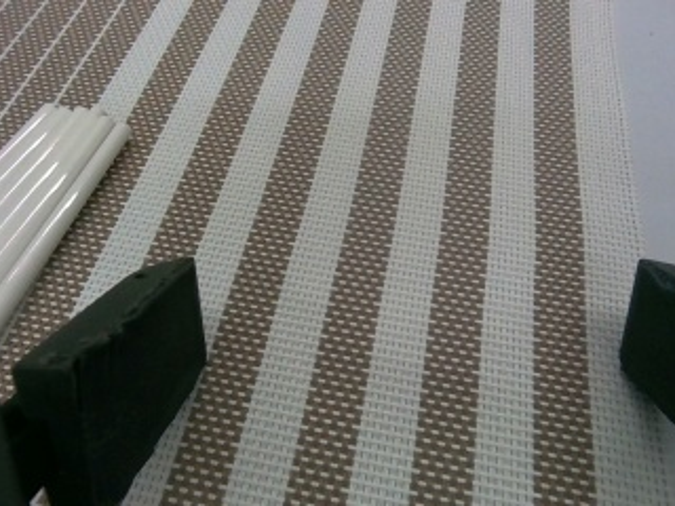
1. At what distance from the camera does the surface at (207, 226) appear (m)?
Approx. 0.114 m
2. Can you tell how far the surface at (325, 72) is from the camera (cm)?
Approx. 13.7 cm
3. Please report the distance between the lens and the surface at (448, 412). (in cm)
Approx. 9.1 cm
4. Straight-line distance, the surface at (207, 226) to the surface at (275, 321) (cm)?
Approx. 3.1 cm
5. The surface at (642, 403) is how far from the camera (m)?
Approx. 0.088 m
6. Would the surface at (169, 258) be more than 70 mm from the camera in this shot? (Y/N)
Y
